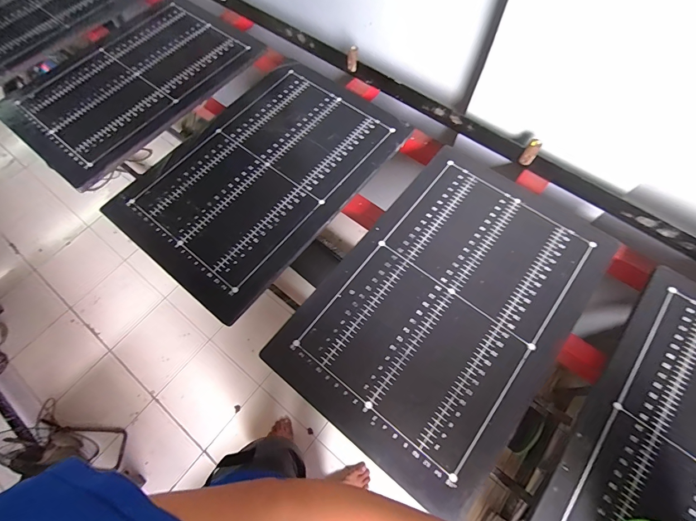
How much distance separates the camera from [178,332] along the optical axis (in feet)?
5.196

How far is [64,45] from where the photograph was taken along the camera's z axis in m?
1.041

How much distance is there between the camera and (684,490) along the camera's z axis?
1.660 feet

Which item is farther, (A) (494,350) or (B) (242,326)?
(B) (242,326)

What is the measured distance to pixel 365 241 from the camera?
67.8cm

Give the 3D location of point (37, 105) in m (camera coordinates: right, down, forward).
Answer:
(-0.834, -0.417, 0.907)

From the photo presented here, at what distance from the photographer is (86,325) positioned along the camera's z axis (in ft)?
5.561

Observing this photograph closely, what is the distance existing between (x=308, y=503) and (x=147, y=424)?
1.485 meters

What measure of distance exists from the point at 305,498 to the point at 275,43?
1281 mm

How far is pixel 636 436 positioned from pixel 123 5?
1763 mm

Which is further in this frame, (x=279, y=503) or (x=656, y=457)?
(x=656, y=457)

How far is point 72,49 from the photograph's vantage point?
101.2 centimetres

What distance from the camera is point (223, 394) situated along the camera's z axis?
147.4cm

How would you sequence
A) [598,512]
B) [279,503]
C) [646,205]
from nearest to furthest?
[279,503]
[598,512]
[646,205]

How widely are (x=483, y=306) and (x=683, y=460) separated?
36.1cm

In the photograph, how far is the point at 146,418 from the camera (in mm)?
1448

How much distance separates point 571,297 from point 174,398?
155.5cm

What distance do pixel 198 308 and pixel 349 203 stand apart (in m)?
1.182

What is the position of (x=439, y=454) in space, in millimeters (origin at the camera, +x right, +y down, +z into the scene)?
(142, 301, 525)

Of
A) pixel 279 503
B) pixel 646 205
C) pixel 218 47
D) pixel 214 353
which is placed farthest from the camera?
pixel 214 353

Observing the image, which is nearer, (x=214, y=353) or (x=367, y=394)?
(x=367, y=394)

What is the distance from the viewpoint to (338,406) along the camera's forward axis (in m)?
0.558

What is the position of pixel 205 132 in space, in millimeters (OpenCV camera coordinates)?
(-343, -307, 818)
